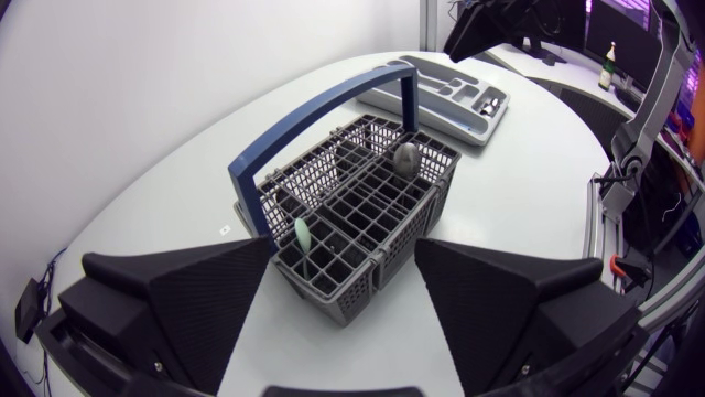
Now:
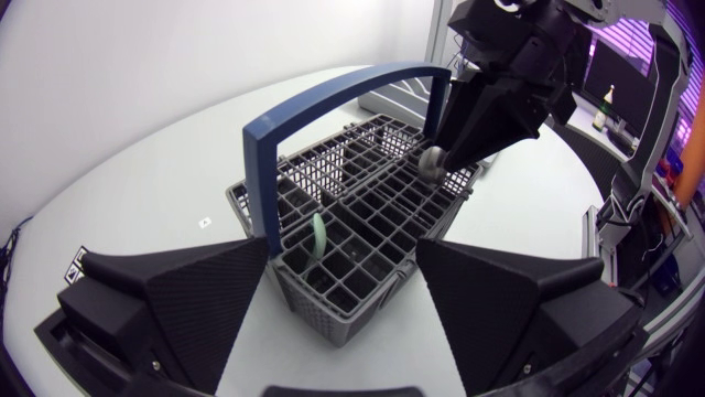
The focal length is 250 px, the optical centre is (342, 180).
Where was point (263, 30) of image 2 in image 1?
[256, 40]
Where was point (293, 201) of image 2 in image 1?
[289, 206]
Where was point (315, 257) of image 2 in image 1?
[303, 252]
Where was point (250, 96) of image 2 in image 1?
[254, 105]
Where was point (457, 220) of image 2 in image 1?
[449, 199]
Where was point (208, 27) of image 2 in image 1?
[202, 48]
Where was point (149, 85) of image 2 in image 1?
[157, 111]
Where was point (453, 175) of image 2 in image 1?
[432, 163]
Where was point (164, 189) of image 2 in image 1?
[186, 204]
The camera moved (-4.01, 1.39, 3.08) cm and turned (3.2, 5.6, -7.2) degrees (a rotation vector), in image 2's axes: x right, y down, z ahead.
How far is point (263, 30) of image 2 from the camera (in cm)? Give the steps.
In image 1: (256, 40)
Lens distortion: too large to triangulate
Estimated depth ≈ 59.0 cm
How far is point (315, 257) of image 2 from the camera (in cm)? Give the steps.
In image 1: (303, 252)
Lens distortion: small
Without the rotation = (303, 252) rotated by (-3.2, -5.6, 7.2) degrees = (267, 262)
Parallax in x = 267 - 315 = -48 px
Pixels from centre = 267 - 342 = -75 px
Depth = (focal length · move right - pixels from centre · move ahead) / parallax = (250 · (-4.01) - (-75) · 3.08) / (-48) = (-1002.5 - (-231)) / (-48) = -771.5 / (-48) = 16.1 cm
